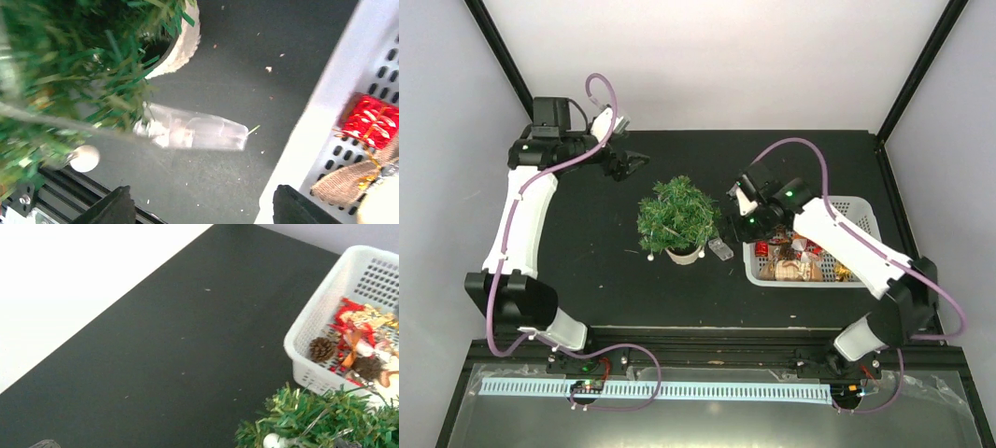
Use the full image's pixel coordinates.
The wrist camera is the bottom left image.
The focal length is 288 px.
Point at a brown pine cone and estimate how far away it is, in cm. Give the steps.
Location: (321, 349)
Opposite edges: (323, 337), (323, 362)
Size in pixels = 362 - 337 = 25 px
Actual size ≈ 4.4 cm
Depth = focal length × actual size / size in pixels = 288 × 4.4 / 25 = 50.7 cm
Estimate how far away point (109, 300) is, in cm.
60.8
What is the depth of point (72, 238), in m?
0.467
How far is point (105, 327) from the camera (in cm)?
57.8
